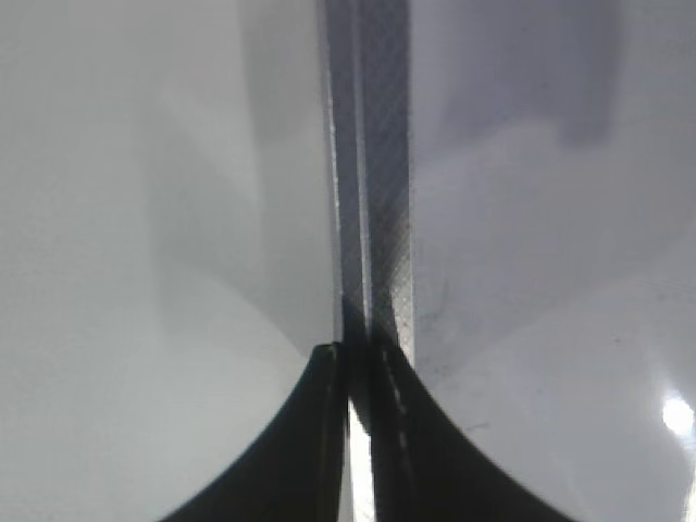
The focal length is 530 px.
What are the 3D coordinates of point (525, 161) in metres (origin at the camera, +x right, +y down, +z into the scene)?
(0.032, -0.015, 0.097)

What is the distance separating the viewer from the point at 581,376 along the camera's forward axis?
0.113 meters

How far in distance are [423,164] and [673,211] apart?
0.166ft

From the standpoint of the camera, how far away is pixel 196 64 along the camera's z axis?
0.091 metres

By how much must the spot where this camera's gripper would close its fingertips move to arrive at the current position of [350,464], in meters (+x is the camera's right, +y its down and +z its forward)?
(-0.002, 0.016, -0.006)

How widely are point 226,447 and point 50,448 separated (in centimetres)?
3.5

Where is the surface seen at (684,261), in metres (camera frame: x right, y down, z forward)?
(0.067, 0.004, 0.107)

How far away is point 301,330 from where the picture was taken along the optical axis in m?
0.106

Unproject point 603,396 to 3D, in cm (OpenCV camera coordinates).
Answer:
(5.5, 3.3, 11.6)

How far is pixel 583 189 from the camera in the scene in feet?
0.328

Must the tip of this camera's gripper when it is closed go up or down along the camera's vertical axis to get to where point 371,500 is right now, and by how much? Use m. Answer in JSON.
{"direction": "down", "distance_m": 0.024}

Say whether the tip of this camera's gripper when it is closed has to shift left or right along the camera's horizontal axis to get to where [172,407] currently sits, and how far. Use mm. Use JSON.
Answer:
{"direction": "left", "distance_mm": 38}

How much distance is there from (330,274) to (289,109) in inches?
1.21

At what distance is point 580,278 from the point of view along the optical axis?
0.347 feet

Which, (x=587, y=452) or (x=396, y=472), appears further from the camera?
(x=587, y=452)

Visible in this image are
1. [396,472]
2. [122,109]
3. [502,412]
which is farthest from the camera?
[502,412]

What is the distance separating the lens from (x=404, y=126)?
92mm

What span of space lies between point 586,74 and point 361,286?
0.055m

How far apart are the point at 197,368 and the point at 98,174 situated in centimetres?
4.2

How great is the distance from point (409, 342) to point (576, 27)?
0.064 meters

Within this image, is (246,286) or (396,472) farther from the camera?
(246,286)

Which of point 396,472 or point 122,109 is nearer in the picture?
point 396,472

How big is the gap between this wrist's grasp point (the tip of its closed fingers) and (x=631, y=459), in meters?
0.064

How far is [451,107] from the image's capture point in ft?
0.303

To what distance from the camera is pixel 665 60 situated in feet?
0.312

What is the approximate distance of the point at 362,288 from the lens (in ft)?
0.333

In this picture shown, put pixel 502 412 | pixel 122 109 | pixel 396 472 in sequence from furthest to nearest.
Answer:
1. pixel 502 412
2. pixel 122 109
3. pixel 396 472
